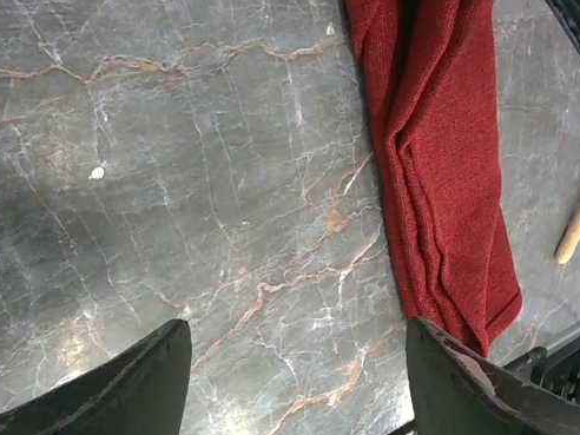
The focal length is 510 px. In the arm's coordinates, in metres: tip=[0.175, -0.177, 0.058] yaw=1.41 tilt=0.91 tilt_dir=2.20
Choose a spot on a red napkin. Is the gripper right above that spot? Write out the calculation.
Red napkin: at (421, 21)
Going straight down, the gripper lands at: (201, 285)
Error right in the picture ~ 0.076 m
Error up in the picture ~ 0.091 m
Picture right, in the arm's axes = (cos(yaw), sin(yaw)) = (cos(1.41), sin(1.41)) = (0.160, 0.987)
Picture up, in the arm's axes = (-sin(yaw), cos(yaw)) = (-0.987, 0.160)
Move = error right * picture right + error up * picture up = 0.076 * (0.160, 0.987) + 0.091 * (-0.987, 0.160) = (-0.078, 0.090) m
Target = tip + move = (0.175, -0.177) + (-0.078, 0.090) = (0.097, -0.087) m
Length of the move = sqrt((-0.078)**2 + 0.090**2) = 0.119 m
Lined up (within 0.02 m)? 0.119 >= 0.02, so no
